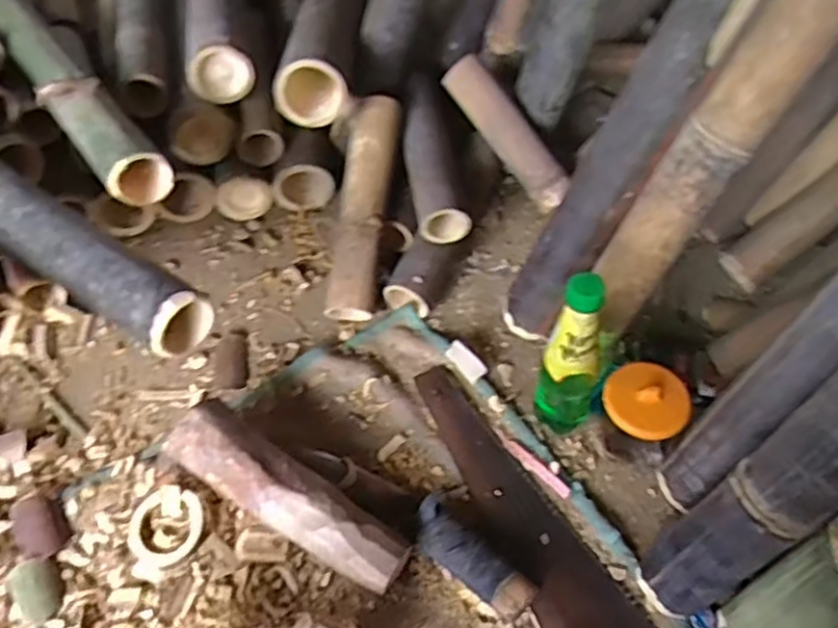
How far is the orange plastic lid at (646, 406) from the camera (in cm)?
67.2
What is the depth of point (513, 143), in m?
0.867
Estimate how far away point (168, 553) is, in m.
0.680
